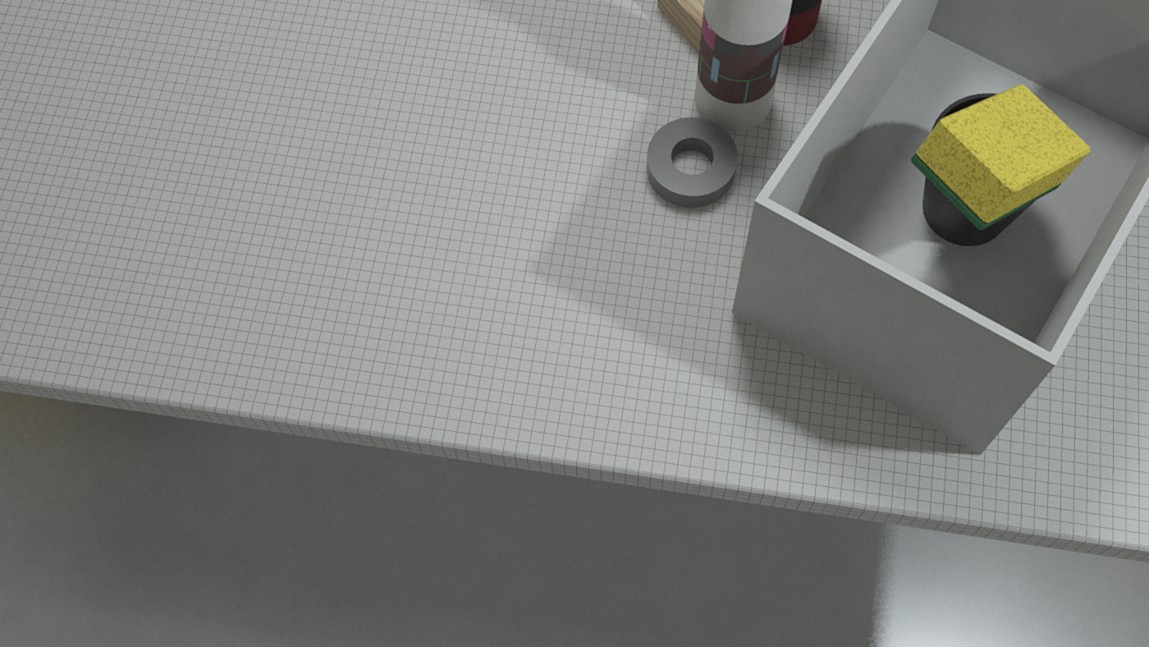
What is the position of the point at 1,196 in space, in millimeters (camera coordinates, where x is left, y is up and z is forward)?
(440, 97, 1030)

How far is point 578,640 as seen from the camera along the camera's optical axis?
1.49 meters

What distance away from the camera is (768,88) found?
1.00 m

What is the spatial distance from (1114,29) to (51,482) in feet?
4.08

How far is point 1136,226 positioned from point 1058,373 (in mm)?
138

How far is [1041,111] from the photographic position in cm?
88.9

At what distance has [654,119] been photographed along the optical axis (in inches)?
41.05

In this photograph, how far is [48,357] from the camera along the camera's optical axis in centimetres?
97.6

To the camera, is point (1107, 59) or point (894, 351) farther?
point (1107, 59)

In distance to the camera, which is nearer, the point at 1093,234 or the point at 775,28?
the point at 775,28

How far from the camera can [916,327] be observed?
32.77 inches

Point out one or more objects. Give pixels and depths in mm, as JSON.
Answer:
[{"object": "sponge", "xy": [1000, 155], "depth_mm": 839}]

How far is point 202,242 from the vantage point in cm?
101.0

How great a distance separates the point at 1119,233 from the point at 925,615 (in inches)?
30.94

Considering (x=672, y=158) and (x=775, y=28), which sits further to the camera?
(x=672, y=158)

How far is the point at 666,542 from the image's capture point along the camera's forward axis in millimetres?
1531

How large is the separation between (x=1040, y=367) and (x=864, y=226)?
24.2 cm

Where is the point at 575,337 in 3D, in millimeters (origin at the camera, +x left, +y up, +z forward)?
(-1, -10, 972)
